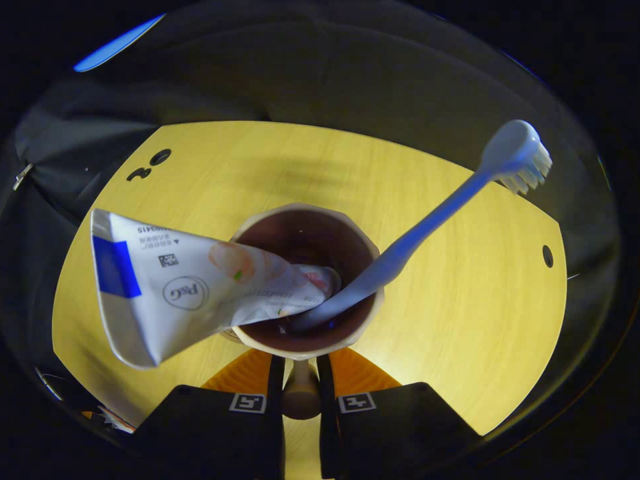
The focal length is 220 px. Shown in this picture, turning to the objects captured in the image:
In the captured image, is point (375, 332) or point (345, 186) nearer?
point (375, 332)

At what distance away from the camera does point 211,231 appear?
0.217m

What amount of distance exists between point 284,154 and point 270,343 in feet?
0.870

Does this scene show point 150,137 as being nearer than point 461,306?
No

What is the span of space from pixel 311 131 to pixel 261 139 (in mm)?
78

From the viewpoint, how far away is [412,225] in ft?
0.739

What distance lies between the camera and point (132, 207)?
0.758 ft

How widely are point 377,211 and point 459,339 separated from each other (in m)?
0.188

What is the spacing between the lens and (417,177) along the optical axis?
259 mm

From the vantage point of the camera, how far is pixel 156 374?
0.137 m

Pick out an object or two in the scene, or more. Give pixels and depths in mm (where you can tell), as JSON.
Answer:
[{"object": "beige cup", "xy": [301, 233], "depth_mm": 120}, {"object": "pale blue toothbrush", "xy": [436, 214]}, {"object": "white toothpaste tube", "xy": [183, 287]}]

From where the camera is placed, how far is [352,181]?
0.250m

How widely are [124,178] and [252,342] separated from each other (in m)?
0.429

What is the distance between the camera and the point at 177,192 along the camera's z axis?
242 millimetres

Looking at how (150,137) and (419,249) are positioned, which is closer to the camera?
(419,249)

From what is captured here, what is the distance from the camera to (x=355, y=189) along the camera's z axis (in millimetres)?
245

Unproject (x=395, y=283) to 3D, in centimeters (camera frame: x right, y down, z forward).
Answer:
(7.5, 4.8, 19.7)

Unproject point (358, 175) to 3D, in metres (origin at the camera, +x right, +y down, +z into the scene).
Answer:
(0.049, -0.091, 0.255)
